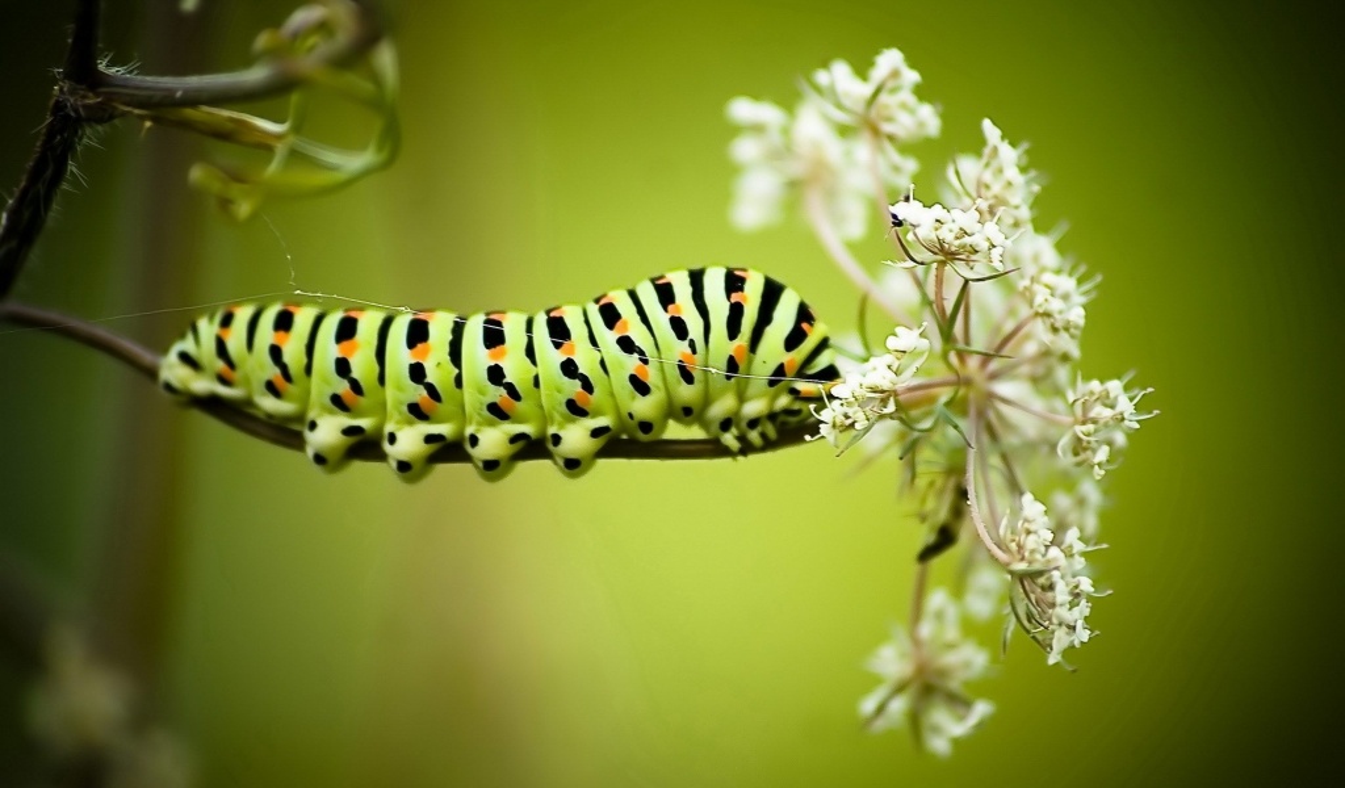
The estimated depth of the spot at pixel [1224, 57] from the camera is 10.2 centimeters.
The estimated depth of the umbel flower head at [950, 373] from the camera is 7.8 centimeters.
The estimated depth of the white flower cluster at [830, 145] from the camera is 9.4 centimeters.
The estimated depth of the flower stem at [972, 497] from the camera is 7.3 centimeters.
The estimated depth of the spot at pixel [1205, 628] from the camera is 9.8 centimeters.
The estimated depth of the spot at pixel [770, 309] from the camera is 7.5 centimeters.
